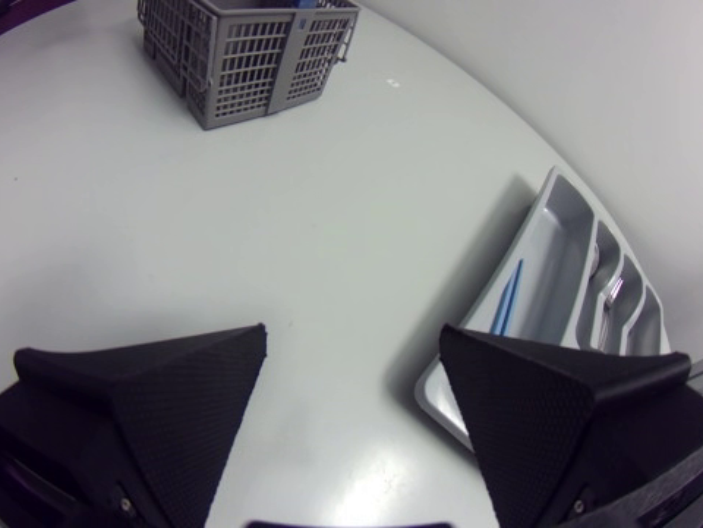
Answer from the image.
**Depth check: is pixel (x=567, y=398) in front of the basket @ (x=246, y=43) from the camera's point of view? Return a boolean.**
true

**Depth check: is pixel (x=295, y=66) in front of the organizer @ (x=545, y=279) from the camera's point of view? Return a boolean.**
true

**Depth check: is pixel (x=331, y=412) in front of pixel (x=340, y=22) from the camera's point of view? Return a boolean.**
true

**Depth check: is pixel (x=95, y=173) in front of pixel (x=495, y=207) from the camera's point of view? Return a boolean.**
true

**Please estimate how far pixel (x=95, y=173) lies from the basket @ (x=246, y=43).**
about 0.16 meters

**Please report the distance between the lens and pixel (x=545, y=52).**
about 0.45 meters

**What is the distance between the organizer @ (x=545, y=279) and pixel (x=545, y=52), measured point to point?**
about 0.46 meters

